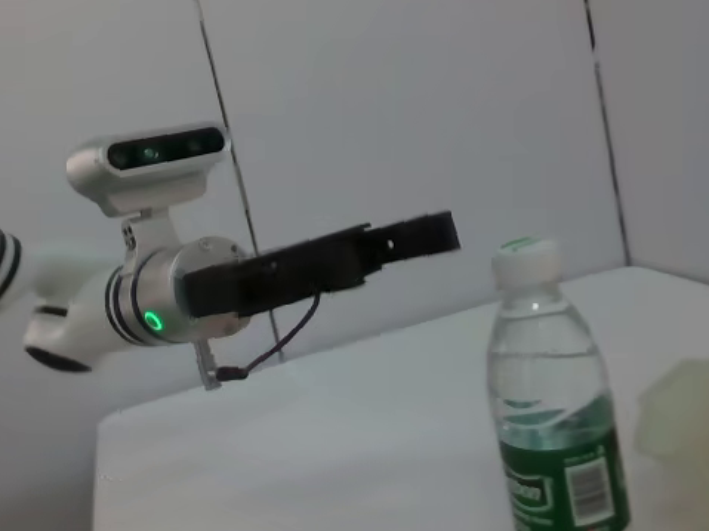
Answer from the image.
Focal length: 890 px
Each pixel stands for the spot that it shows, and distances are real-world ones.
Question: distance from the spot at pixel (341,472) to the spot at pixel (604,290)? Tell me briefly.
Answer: About 41.1 centimeters.

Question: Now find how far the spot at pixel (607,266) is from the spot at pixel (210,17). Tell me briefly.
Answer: roughly 51.3 centimeters

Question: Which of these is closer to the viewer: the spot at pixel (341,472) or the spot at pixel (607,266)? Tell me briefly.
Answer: Going with the spot at pixel (341,472).

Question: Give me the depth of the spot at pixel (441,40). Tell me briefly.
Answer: 93.0 centimeters.

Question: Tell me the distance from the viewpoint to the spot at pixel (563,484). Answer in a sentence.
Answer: The spot at pixel (563,484) sits about 44.4 centimeters away.

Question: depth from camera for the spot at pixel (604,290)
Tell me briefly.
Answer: 94.1 centimeters from the camera.

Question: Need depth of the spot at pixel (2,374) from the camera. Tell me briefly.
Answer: Approximately 86.2 centimeters.

